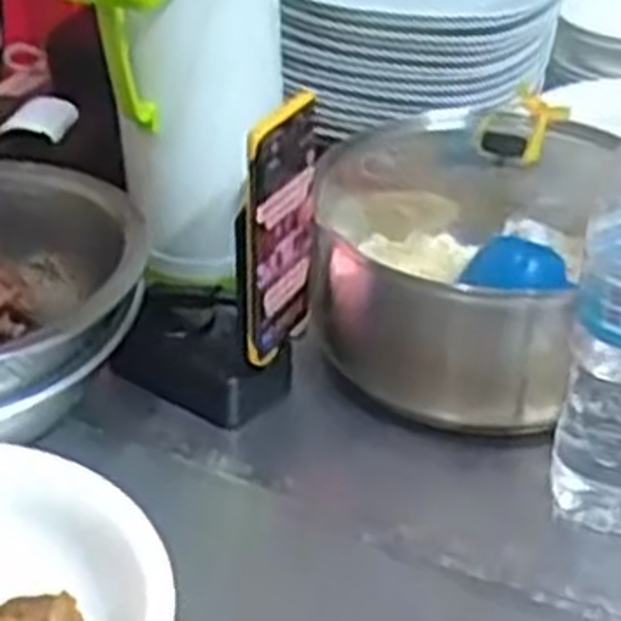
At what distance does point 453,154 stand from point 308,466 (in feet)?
0.972

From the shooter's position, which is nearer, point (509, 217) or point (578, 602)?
point (578, 602)

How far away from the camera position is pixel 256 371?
2.655ft

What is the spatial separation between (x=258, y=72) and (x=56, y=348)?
0.864 feet

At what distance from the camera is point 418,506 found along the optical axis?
0.753 meters

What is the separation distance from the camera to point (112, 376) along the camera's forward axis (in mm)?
867

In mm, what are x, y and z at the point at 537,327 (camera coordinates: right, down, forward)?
(140, 11, 753)

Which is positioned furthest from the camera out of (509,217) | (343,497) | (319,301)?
(509,217)

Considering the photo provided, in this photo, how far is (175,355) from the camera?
83.3 cm

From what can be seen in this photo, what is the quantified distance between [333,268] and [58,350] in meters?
0.197

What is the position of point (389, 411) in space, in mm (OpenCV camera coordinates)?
(54, 71, 835)

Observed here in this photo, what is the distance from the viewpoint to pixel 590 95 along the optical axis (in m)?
1.130

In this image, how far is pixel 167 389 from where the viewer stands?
0.836m

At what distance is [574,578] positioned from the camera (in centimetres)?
70.3

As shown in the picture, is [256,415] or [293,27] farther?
[293,27]

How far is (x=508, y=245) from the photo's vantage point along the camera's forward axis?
82.5cm

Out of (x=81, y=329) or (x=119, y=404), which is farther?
(x=119, y=404)

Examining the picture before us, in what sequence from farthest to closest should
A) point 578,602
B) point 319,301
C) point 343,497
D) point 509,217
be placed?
point 509,217 → point 319,301 → point 343,497 → point 578,602

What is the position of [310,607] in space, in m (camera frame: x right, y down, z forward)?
(0.000, 0.176, 0.704)

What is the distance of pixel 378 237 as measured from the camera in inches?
37.33

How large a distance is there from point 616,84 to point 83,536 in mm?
710

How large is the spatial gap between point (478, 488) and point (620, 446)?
95 mm

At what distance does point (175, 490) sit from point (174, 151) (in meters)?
0.260
